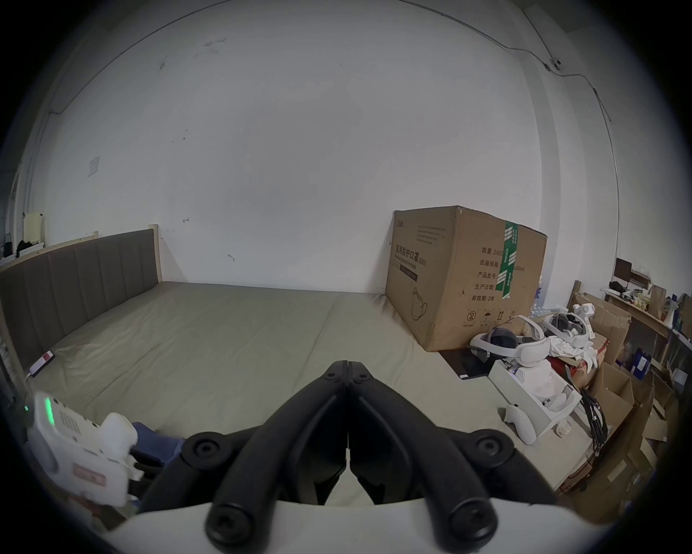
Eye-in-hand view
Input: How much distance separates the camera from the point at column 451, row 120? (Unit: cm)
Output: 95.6 cm
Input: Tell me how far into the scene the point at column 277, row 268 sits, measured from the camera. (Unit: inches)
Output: 44.7 in
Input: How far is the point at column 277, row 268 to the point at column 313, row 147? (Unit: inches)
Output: 28.1 in
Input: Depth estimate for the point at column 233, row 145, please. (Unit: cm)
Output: 90.6 cm
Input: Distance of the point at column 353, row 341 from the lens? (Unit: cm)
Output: 68.7 cm
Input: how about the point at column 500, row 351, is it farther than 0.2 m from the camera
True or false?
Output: true
